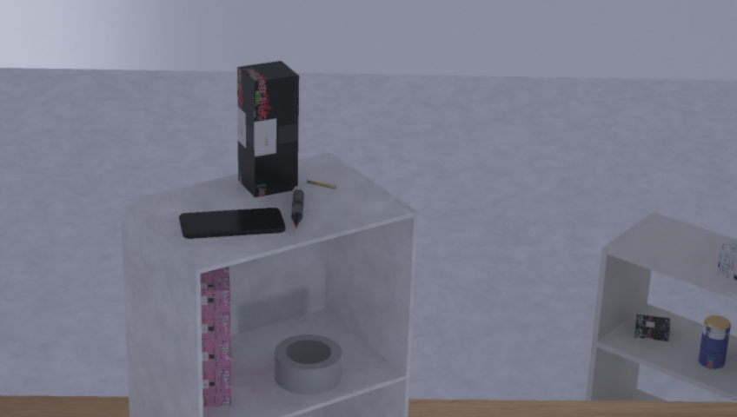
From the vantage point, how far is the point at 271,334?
2.728 metres

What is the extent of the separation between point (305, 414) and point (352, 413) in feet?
0.380

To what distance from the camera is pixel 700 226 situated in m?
5.854

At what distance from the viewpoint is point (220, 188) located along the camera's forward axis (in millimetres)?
2548

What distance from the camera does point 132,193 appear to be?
5.958 metres

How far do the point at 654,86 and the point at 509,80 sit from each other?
2.156ft

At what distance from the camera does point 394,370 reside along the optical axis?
2.636 m

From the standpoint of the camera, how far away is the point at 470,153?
20.958 ft

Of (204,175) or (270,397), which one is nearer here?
(270,397)

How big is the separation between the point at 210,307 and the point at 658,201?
3.849m

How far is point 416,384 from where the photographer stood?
4817mm

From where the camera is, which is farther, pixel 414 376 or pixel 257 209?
pixel 414 376

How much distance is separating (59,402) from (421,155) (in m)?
3.435

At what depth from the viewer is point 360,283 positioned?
2687mm

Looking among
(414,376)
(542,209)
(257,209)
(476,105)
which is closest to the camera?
(257,209)

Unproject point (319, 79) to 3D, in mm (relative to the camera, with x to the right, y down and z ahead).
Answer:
(-221, -580, 7067)

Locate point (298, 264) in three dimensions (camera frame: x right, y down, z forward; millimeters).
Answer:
(-122, 98, 2741)
